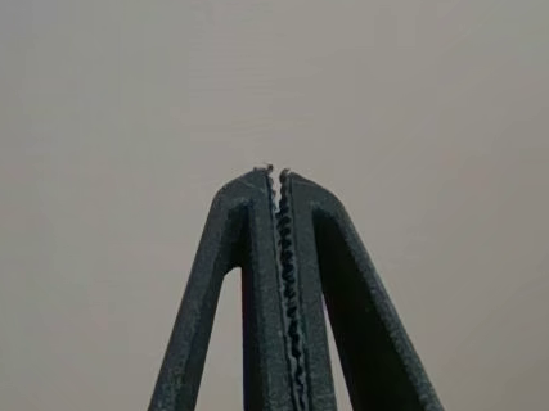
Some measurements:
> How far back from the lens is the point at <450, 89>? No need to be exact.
58cm
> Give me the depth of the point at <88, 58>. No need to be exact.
54cm
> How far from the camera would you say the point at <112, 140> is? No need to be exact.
58cm
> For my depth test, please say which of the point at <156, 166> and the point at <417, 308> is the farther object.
the point at <417, 308>
